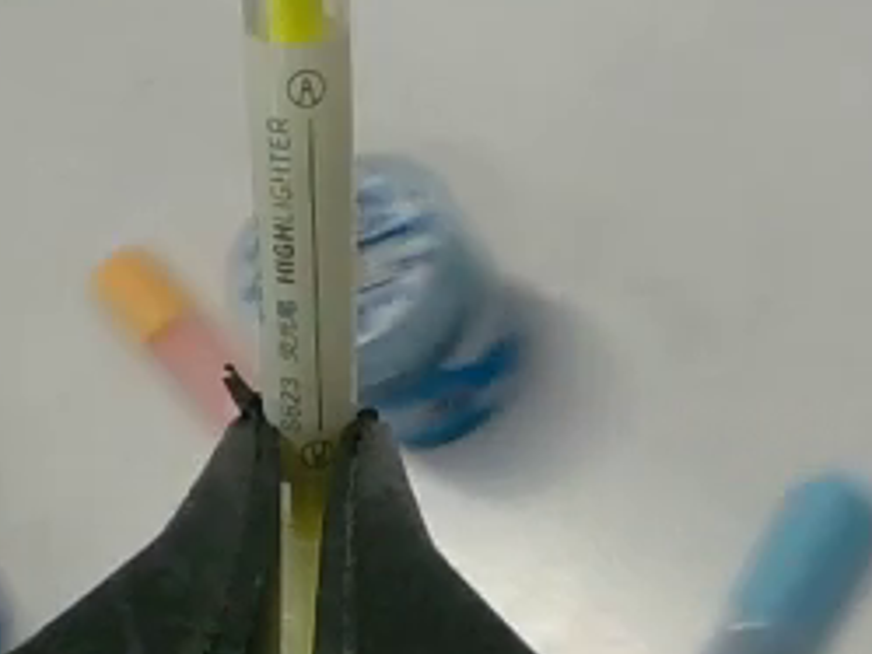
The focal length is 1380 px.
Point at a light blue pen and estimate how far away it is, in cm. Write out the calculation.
Location: (807, 568)
Endpoints: (744, 573), (839, 625)
Size in pixels = √((839 − 744)² + (625 − 573)²) = 108 px
True size ≈ 2.7 cm
Depth = focal length × true size / size in pixels = 1380 × 2.7 / 108 = 34.5 cm
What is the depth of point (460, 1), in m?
0.49
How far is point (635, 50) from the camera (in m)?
0.45
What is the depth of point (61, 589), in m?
0.45
